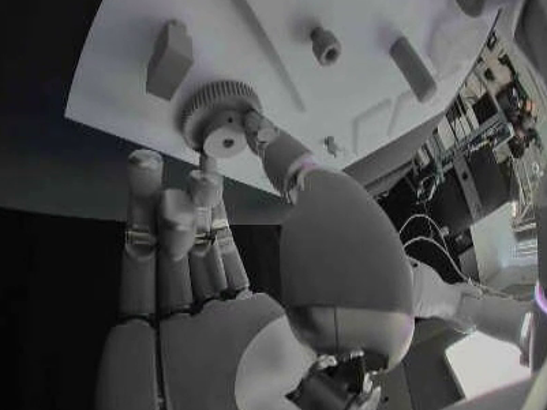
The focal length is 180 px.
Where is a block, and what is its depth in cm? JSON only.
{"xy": [171, 55], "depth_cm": 5.8}
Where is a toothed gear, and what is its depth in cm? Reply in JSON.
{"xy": [216, 108], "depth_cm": 10.9}
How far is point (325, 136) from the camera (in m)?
0.209
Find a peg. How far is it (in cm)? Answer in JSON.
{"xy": [325, 42], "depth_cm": 7.2}
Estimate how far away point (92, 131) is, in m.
0.095
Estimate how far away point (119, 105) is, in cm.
9.0
